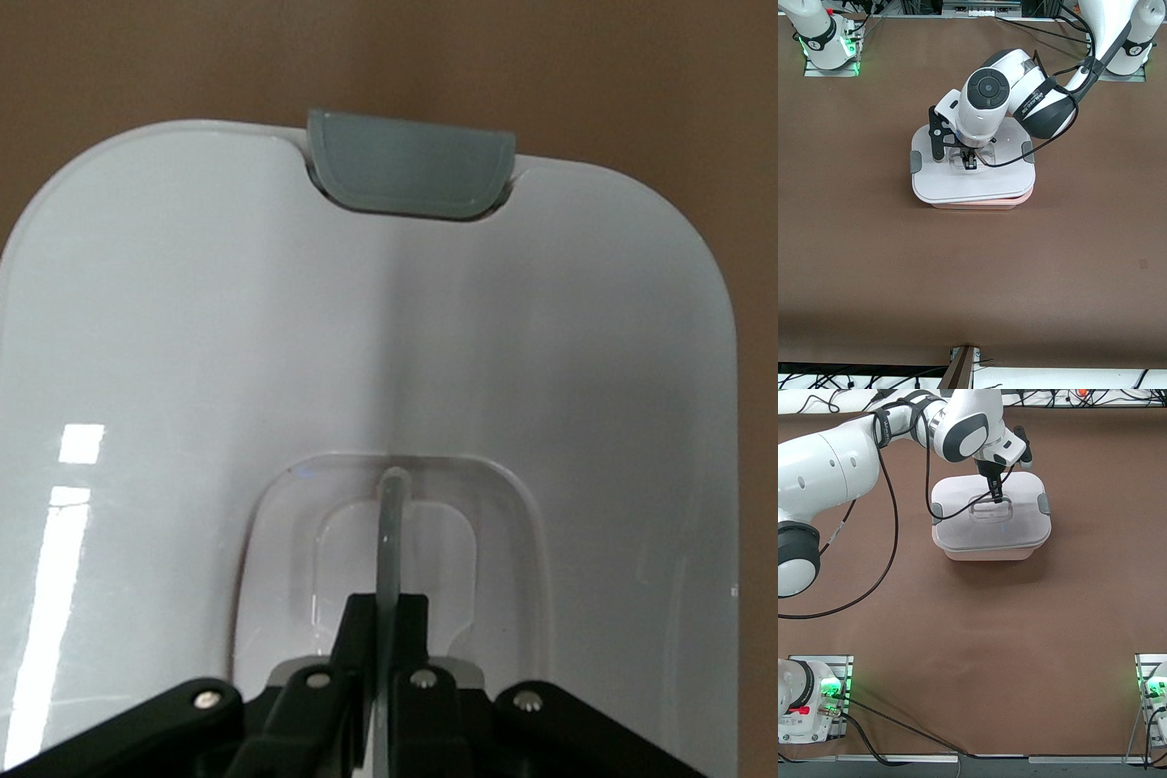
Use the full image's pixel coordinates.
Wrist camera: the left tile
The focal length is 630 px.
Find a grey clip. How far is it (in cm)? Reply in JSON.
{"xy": [412, 159], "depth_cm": 20.9}
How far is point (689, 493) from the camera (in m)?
0.23
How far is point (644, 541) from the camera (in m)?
0.22
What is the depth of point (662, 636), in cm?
21.9
